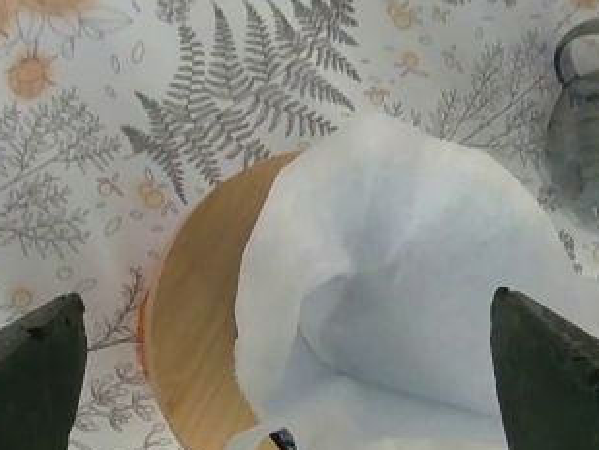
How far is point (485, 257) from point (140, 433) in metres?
0.211

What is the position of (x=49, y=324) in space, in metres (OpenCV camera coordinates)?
(-0.042, 0.017, 0.128)

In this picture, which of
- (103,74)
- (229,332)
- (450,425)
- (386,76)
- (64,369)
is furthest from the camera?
(386,76)

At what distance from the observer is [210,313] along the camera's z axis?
0.778ft

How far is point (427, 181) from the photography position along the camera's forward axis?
0.689 feet

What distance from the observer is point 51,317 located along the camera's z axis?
0.432ft

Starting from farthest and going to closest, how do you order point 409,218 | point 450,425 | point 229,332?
1. point 229,332
2. point 409,218
3. point 450,425

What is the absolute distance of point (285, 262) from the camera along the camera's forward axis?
178mm

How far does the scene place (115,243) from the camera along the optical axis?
1.210ft

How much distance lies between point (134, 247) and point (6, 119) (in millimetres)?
86

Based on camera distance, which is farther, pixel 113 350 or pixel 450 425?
pixel 113 350

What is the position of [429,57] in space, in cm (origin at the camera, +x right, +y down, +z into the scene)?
(7.6, -9.9, 44.7)

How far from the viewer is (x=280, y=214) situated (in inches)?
7.01

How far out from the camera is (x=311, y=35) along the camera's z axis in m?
0.422

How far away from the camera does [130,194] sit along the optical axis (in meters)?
0.375

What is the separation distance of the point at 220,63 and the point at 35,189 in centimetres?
11.5

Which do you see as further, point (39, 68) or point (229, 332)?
point (39, 68)

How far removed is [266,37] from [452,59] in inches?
4.58

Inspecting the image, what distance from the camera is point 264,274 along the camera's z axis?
0.175 meters

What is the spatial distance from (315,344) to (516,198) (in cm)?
7.5

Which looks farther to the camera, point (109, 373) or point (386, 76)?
point (386, 76)

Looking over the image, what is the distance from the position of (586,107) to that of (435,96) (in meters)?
0.086

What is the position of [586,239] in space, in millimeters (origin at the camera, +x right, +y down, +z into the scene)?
(176, 9, 466)
